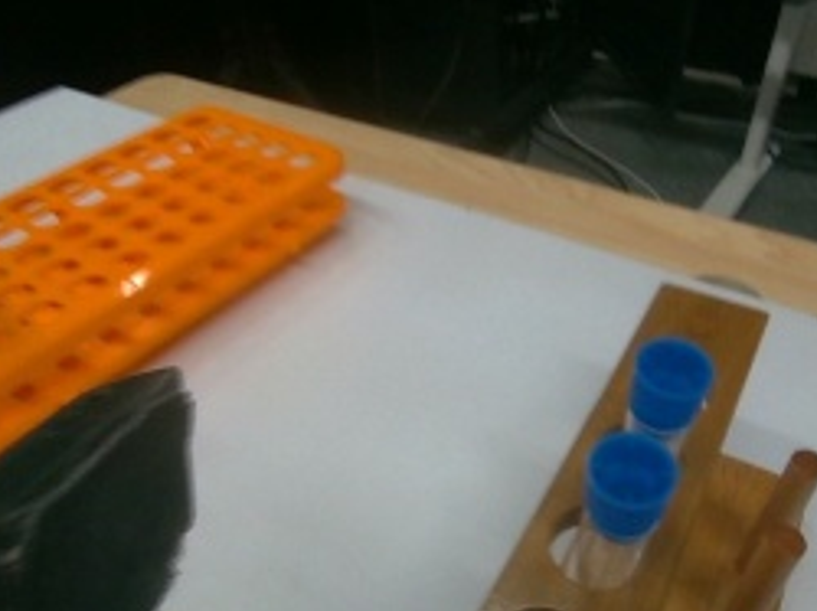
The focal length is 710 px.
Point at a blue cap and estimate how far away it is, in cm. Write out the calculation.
Location: (632, 468)
Edges: (601, 533), (648, 440)
Size in pixels = √((648 - 601)² + (533 - 440)²) = 104 px
Actual size ≈ 2.0 cm
Distance from the camera = focal length · actual size / size in pixels = 710 · 2.0 / 104 = 13.7 cm
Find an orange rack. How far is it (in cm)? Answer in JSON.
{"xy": [70, 276], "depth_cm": 31.8}
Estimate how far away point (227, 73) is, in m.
1.594
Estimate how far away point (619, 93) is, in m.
2.021
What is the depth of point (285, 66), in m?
1.600
